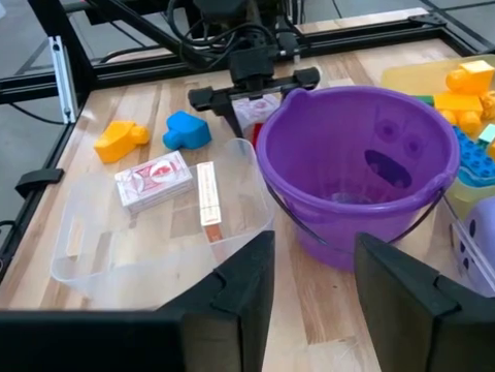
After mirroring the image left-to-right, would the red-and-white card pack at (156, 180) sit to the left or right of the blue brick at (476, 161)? right
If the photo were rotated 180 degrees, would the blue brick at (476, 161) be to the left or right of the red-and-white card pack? left
